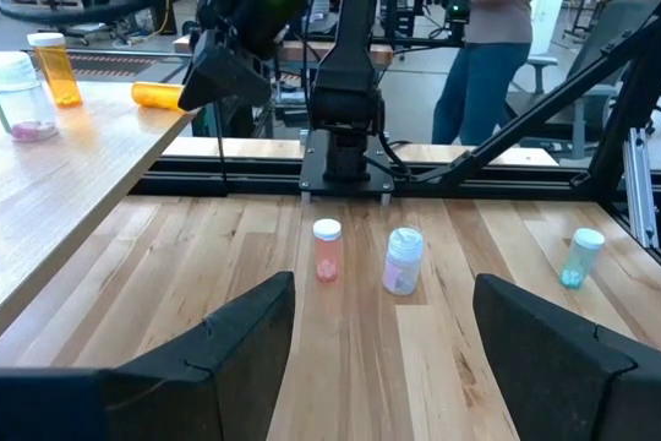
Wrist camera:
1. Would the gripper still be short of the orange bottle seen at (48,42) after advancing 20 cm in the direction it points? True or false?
True
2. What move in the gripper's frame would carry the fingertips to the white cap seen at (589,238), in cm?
Right by 21 cm, then down by 9 cm, then forward by 26 cm
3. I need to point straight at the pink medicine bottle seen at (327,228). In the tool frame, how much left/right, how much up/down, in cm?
Left by 4 cm, then down by 8 cm
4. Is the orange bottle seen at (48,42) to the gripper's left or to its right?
Left
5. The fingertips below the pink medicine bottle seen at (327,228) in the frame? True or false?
True
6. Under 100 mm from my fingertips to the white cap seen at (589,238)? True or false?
False
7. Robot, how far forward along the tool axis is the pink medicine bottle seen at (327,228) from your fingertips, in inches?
10 in
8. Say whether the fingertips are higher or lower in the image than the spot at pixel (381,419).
Higher
